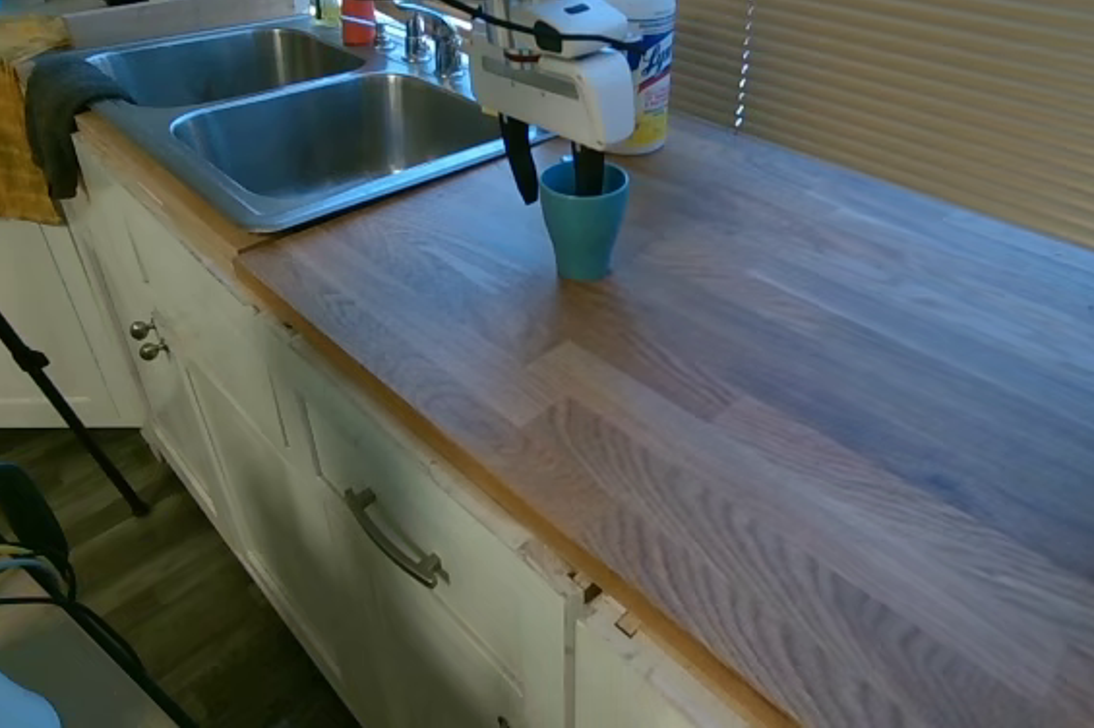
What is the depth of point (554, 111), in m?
0.657
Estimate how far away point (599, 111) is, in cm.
60.4
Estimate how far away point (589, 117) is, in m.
0.621
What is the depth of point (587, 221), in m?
0.709
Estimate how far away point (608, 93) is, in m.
0.604
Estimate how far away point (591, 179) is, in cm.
68.1
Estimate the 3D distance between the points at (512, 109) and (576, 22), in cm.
13.8
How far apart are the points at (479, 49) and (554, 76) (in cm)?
10.9
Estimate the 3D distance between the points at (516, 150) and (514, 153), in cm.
0.7
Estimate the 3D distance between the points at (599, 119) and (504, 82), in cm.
13.4
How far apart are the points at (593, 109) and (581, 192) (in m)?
0.099
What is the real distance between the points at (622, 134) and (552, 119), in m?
0.072
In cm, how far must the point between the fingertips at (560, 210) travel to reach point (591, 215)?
5.0
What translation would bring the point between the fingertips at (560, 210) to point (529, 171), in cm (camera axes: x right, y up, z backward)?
-3.1, 3.9, -1.1
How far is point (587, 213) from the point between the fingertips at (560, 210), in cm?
5.2
